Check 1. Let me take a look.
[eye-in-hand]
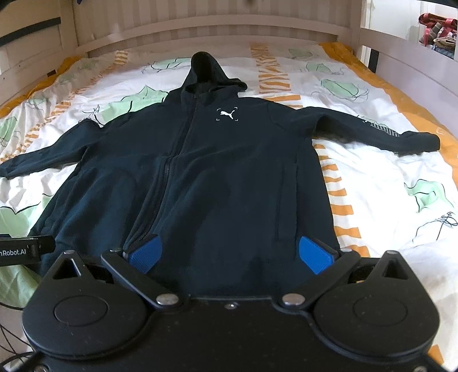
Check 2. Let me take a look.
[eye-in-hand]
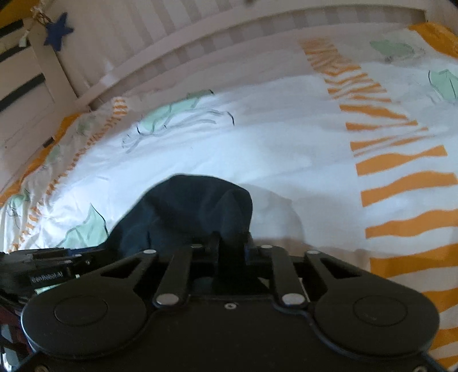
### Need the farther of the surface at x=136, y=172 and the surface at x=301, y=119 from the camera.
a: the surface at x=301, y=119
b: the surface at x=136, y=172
b

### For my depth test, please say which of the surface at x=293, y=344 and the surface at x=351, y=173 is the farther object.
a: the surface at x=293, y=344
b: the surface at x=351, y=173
b

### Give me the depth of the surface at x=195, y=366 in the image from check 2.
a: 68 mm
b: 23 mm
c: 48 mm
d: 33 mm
d

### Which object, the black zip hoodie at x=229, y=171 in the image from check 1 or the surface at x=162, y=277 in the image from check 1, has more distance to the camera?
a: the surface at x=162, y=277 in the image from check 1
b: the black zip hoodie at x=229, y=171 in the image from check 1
b

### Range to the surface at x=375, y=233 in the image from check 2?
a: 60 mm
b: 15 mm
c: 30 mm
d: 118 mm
d

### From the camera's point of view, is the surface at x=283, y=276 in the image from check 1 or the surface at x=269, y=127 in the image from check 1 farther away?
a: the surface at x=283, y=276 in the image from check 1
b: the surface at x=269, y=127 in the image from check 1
b

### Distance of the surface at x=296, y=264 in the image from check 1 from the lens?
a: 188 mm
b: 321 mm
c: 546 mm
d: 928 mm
a

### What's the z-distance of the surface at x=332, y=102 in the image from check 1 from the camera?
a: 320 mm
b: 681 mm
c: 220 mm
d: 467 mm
d

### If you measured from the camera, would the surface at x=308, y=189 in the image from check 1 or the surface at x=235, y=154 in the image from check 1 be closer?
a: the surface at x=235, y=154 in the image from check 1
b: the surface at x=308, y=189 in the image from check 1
b

